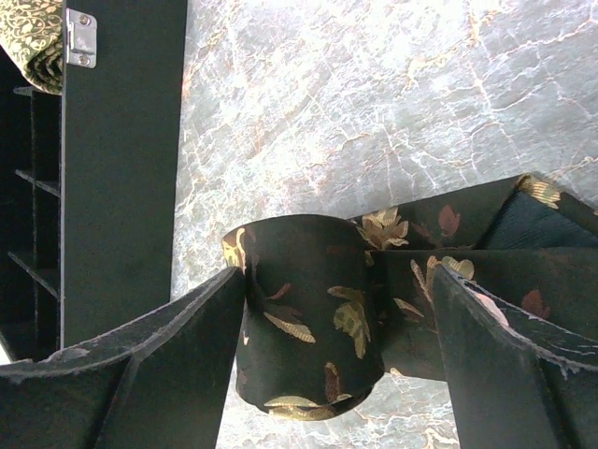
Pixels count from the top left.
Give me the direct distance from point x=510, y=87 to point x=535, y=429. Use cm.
around 12.2 cm
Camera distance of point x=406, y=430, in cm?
around 18.3 cm
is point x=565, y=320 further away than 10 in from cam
nope
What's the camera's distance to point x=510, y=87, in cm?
around 14.3 cm
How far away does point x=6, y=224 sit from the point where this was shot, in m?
around 0.450 m
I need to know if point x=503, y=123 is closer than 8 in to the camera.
yep
